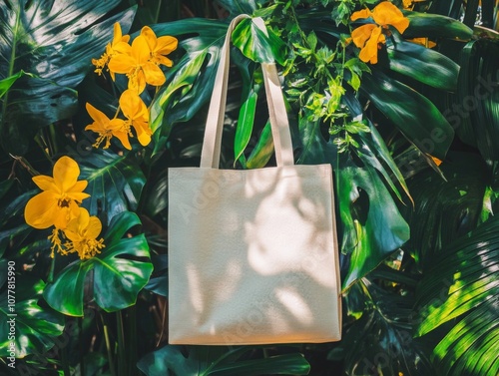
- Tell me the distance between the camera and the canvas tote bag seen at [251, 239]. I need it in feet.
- around 7 ft
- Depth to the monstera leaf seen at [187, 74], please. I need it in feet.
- around 7 ft
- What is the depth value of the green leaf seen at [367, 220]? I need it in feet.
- around 7 ft
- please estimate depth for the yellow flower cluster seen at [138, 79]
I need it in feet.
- around 7 ft
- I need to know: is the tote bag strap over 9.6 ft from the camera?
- no
